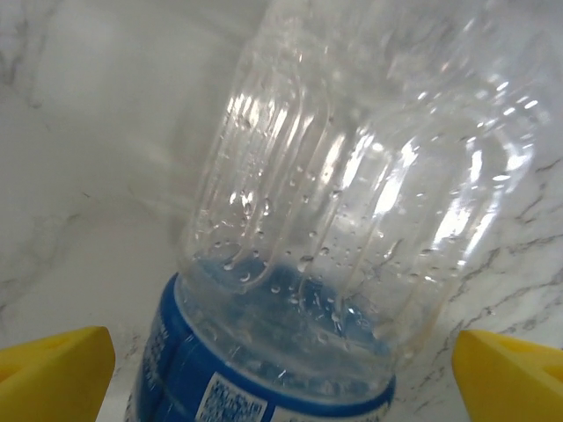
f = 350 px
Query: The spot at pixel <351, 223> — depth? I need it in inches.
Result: About 4.5 in.
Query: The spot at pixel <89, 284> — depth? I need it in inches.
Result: About 5.2 in.
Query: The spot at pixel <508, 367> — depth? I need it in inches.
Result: About 2.9 in.
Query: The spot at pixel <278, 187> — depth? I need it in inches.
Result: About 4.6 in.
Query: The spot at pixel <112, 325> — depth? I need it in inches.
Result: About 5.3 in.
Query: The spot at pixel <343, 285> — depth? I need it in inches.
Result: About 4.6 in.
